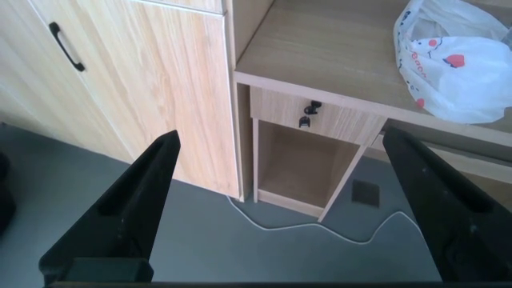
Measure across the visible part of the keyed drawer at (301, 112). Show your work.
Actual size ≈ 28.6 cm
Edge pixels: (251, 100), (379, 132)
Apparent size = √((379 − 251)² + (132 − 100)²) = 132 px
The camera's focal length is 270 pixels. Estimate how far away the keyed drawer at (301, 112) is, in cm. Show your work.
Distance = focal length × actual size / apparent size = 270 × 28.6 / 132 = 58.5 cm
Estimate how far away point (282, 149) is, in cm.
108.1
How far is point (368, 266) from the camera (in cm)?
96.5
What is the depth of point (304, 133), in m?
1.11
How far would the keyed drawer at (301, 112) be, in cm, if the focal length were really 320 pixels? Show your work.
Distance = focal length × actual size / apparent size = 320 × 28.6 / 132 = 69.3 cm
